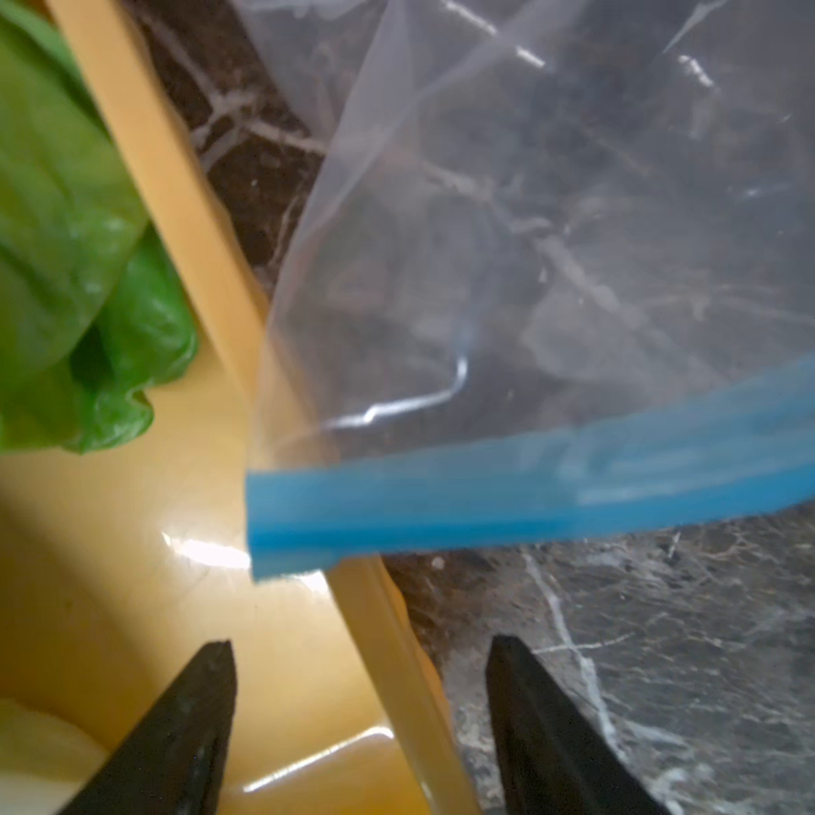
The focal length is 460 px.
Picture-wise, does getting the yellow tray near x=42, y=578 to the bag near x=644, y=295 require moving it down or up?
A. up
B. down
A
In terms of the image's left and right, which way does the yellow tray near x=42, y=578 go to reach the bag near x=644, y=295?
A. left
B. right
B
